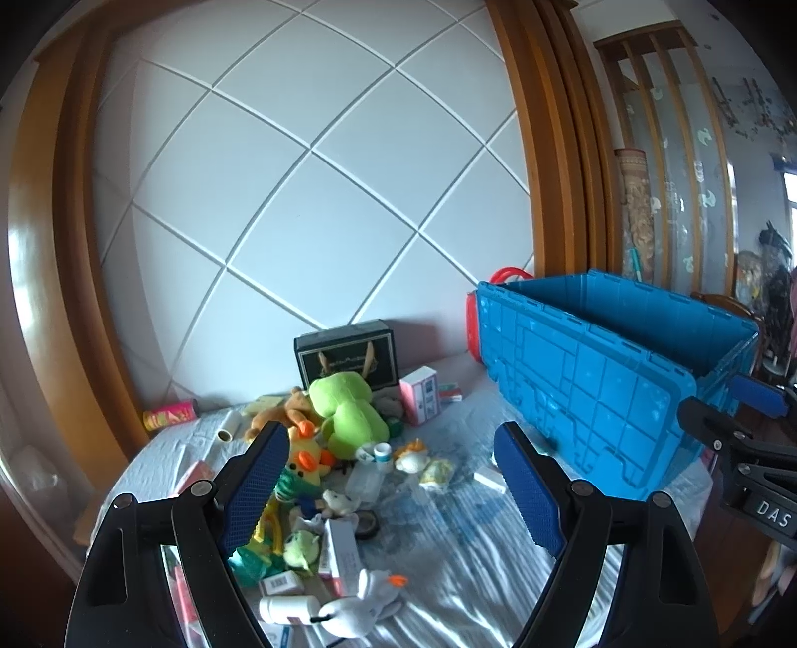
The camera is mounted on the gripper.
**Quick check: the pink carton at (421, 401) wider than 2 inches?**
Yes.

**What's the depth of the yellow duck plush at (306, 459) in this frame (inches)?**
20.2 inches.

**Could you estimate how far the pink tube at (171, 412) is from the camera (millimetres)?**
774 millimetres.

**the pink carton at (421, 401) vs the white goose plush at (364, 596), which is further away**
The pink carton.

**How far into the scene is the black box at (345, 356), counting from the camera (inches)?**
33.2 inches.

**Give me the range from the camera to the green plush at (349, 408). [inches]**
24.8 inches.

